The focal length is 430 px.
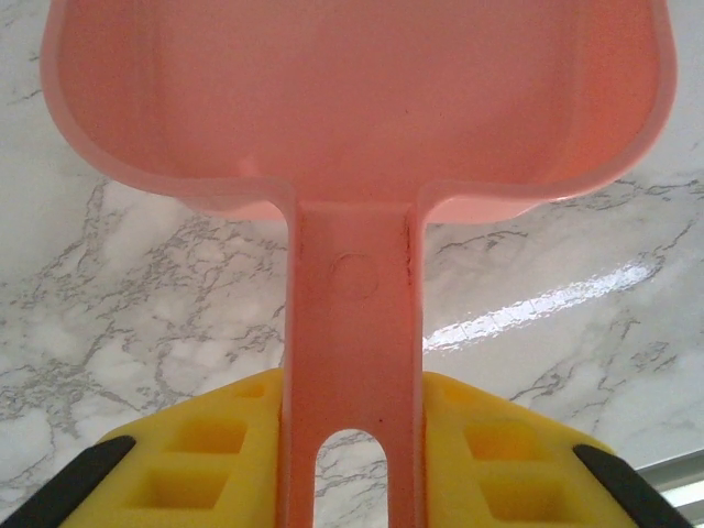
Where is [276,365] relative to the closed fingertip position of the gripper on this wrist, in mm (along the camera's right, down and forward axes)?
(-28, 8, 63)

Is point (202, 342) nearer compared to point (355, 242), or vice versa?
point (355, 242)

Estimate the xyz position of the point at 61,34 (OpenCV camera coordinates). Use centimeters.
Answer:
(-6.2, -4.9, 9.2)

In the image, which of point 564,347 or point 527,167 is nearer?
point 527,167

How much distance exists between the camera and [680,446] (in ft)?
0.53

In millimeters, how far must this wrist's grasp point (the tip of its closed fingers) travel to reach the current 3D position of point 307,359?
19

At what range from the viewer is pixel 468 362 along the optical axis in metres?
0.16

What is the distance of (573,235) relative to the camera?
0.15m

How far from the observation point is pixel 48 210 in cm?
15.1

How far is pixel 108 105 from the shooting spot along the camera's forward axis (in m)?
0.11

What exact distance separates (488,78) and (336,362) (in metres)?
0.10

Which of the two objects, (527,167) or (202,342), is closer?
(527,167)

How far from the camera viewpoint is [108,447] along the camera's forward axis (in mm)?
64

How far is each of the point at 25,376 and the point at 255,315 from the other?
93 mm

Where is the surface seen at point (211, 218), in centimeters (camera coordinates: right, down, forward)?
(-4.8, -1.5, 15.0)

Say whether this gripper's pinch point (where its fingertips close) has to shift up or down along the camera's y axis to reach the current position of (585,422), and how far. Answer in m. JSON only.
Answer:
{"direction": "down", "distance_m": 0.030}

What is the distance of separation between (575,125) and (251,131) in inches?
3.63

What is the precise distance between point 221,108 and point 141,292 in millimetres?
73

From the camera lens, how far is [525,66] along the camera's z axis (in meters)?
0.13

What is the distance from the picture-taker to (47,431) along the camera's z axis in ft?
0.55

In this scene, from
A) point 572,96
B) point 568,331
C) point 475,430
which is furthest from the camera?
point 568,331

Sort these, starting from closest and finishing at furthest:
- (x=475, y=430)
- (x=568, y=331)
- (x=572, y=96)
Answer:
(x=475, y=430) < (x=572, y=96) < (x=568, y=331)

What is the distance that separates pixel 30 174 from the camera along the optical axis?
0.15 m

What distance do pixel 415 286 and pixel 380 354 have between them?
0.01 meters

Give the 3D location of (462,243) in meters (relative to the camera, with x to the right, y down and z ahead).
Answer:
(0.039, -0.006, 0.149)

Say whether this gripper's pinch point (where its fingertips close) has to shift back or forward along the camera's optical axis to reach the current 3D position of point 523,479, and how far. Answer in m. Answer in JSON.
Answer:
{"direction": "back", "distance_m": 0.036}

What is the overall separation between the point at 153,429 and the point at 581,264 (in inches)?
5.54
